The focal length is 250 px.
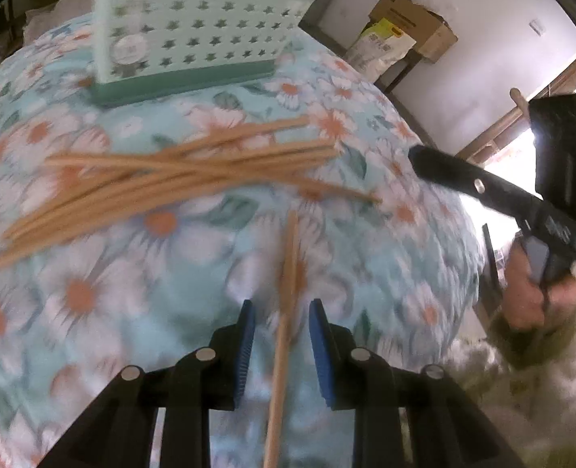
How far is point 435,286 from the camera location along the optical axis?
0.177 m

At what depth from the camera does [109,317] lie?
0.281 feet

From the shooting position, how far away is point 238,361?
0.074 metres

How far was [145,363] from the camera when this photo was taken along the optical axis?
85 mm

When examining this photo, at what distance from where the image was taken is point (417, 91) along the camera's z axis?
133.0cm

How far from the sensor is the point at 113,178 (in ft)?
0.357

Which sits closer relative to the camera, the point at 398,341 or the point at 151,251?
the point at 151,251

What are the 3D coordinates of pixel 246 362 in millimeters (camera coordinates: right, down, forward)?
(-16, 49, 85)

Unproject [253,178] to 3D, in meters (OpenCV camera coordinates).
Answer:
(-0.021, -0.033, 0.145)

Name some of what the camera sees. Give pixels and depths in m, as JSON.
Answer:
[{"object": "single wooden chopstick", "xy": [284, 333], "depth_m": 0.118}]

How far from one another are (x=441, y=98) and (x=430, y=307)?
5.523 ft

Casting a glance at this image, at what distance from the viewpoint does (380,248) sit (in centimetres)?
16.7

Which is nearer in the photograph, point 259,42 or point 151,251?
point 151,251

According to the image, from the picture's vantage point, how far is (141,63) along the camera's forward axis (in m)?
0.118

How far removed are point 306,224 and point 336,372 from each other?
94 mm

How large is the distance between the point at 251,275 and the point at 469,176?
0.128 meters

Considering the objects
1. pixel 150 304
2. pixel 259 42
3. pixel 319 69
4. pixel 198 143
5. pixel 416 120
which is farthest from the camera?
pixel 416 120
